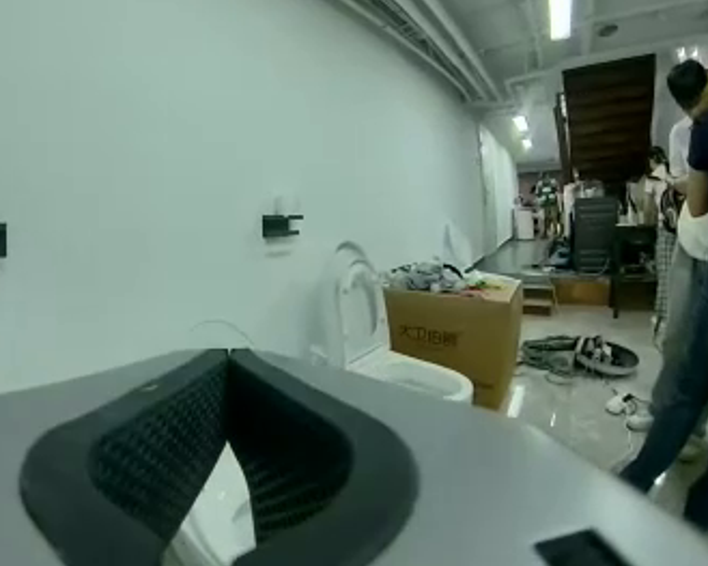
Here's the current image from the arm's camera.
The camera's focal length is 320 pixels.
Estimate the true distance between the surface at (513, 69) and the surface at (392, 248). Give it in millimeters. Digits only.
3305
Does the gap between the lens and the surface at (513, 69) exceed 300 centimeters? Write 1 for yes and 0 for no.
1
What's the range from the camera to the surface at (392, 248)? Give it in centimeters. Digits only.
244.8
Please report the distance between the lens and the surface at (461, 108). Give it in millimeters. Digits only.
4299
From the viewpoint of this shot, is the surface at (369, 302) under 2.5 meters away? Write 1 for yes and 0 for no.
1
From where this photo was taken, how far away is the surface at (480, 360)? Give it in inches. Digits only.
74.7
